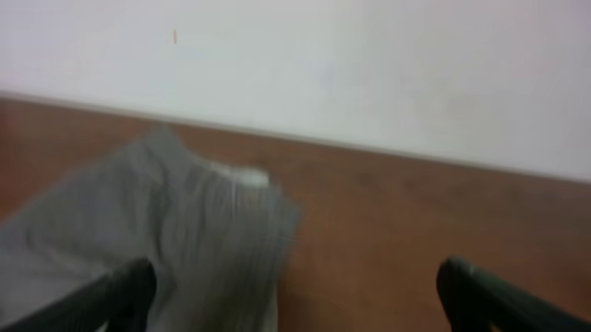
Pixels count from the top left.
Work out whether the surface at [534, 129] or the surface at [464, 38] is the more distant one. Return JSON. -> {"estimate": "surface at [534, 129]"}
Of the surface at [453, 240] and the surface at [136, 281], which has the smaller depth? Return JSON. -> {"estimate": "surface at [136, 281]"}
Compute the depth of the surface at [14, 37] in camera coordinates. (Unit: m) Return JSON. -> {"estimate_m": 0.514}
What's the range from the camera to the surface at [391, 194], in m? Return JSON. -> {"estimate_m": 0.539}
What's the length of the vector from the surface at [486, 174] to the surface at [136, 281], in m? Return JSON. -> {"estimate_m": 0.716}
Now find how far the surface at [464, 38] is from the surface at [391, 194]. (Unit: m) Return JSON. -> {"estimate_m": 0.295}
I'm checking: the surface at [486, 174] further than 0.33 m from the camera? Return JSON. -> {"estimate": true}
